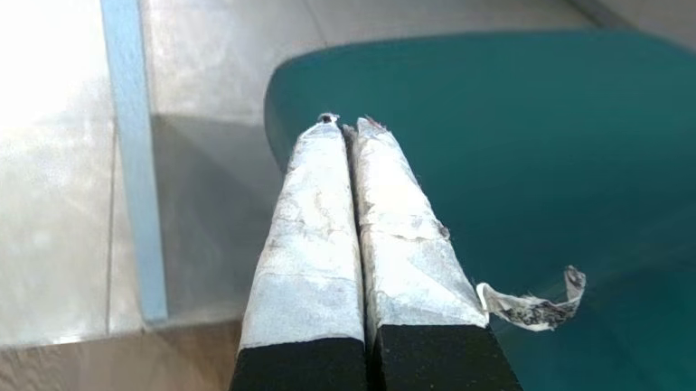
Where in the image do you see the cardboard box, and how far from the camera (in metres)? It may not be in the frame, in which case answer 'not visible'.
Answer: not visible
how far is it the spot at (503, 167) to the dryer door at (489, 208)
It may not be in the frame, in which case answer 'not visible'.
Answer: not visible
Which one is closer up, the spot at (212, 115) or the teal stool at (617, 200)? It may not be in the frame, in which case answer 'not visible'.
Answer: Pretty sure it's the teal stool at (617, 200).
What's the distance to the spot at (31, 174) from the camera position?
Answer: Approximately 1.19 m.
